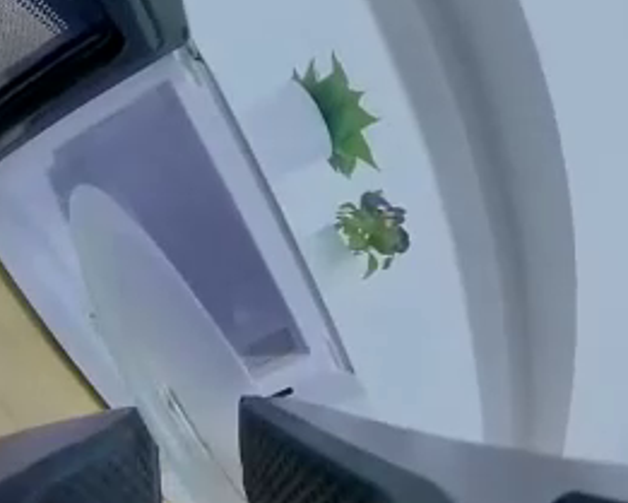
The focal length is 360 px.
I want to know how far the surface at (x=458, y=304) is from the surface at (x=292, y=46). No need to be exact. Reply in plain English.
The distance of the surface at (x=458, y=304) from the surface at (x=292, y=46) is about 62 cm.
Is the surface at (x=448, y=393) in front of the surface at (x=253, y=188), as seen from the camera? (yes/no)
no
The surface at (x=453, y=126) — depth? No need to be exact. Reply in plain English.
Seen from the camera, the surface at (x=453, y=126) lies at a depth of 69 cm.
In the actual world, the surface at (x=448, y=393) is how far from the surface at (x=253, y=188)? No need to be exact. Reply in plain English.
The distance from the surface at (x=448, y=393) to the surface at (x=253, y=188) is 84 cm.
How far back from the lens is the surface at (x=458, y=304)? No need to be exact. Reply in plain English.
The estimated depth of the surface at (x=458, y=304) from the camera is 82 cm.
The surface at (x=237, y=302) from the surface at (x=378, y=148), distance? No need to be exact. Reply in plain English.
The surface at (x=237, y=302) and the surface at (x=378, y=148) are 44 cm apart.
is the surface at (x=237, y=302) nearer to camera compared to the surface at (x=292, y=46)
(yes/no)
yes
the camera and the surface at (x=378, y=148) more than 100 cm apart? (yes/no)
no
